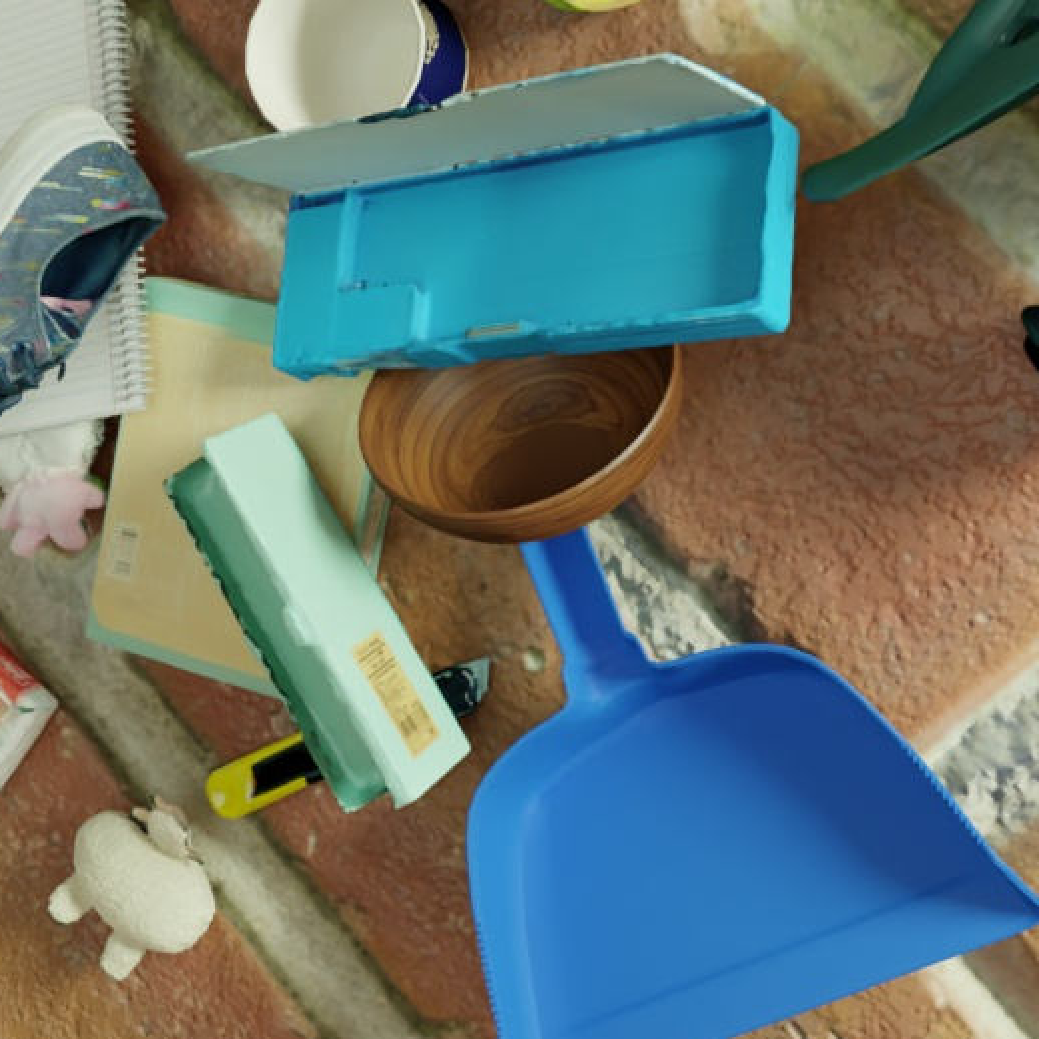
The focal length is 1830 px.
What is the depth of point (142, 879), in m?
0.942
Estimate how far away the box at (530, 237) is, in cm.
76.6
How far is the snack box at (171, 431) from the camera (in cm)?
92.4
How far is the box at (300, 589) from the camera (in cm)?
84.7
